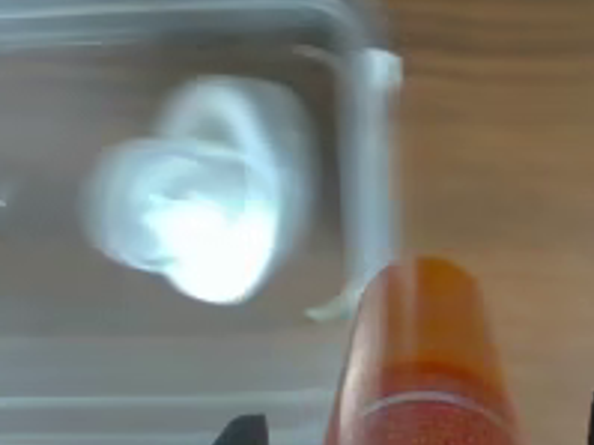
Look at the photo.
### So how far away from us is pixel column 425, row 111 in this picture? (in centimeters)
35.1 cm.

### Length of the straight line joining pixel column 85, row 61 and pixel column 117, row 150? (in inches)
1.4 in.

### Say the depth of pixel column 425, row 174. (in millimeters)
354 mm.

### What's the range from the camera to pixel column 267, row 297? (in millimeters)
373 mm.

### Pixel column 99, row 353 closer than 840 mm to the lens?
Yes.

